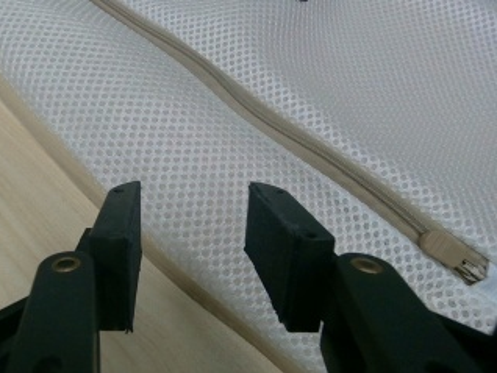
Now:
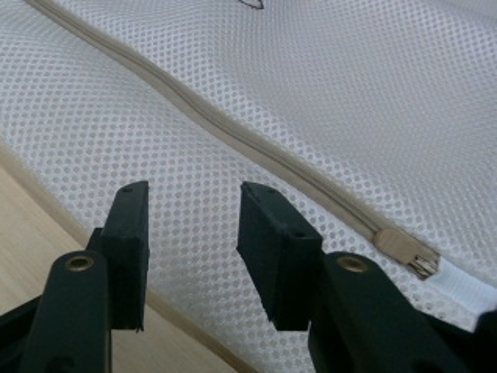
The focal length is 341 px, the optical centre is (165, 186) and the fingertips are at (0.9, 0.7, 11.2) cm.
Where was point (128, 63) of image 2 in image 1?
[171, 49]
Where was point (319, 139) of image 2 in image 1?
[363, 136]
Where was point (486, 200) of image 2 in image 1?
out of view
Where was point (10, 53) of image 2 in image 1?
[53, 33]
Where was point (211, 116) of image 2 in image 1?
[253, 107]
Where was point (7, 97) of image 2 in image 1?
[50, 77]
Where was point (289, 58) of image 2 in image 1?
[333, 52]
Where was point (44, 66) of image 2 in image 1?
[87, 47]
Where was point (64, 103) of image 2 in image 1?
[108, 86]
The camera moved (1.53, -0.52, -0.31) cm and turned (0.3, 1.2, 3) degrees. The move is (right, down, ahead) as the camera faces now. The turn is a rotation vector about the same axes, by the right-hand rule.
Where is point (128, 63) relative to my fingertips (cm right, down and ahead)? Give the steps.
In image 1: (171, 49)
Lens distortion: small
With the camera's turn undone = (171, 49) rotated by (-0.3, -1.2, -3) degrees = (157, 51)
Shift in x = 157 − 128 = 29 px
Pixels from centre = 157 − 165 = -8 px
Depth = (focal length × move right − pixels from centre × move ahead) / shift = (341 × 1.53 − (-8) × (-0.31)) / 29 = (521.73 − 2.48) / 29 = 519.25 / 29 = 17.9 cm
Right of the camera = (x − centre x) × depth / focal length = (128 − 165) × 17.9 / 341 = -1.9 cm
Down from the camera = (y − centre y) × depth / focal length = (63 − 186) × 17.9 / 341 = -6.5 cm
Offset = (right, down, depth) − fingertips = (-1.9, -6.5, 17.9) − (0.9, 0.7, 11.2) = (-2.8, -7.2, 6.7) cm
Between the fingers? no
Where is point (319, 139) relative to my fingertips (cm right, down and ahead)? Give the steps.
In image 1: (363, 136)
Lens distortion: small
With the camera's turn undone = (363, 136) rotated by (-0.3, -1.2, -3) degrees = (351, 128)
Shift in x = 351 − 319 = 32 px
Pixels from centre = 351 − 165 = 186 px
Depth = (focal length × move right − pixels from centre × move ahead) / shift = (341 × 1.53 − 186 × (-0.31)) / 32 = (521.73 − (-57.66)) / 32 = 579.39 / 32 = 18.1 cm
Right of the camera = (x − centre x) × depth / focal length = (319 − 165) × 18.1 / 341 = 8.2 cm
Down from the camera = (y − centre y) × depth / focal length = (139 − 186) × 18.1 / 341 = -2.5 cm
Offset = (right, down, depth) − fingertips = (8.2, -2.5, 18.1) − (0.9, 0.7, 11.2) = (7.3, -3.2, 6.9) cm
Between the fingers? no
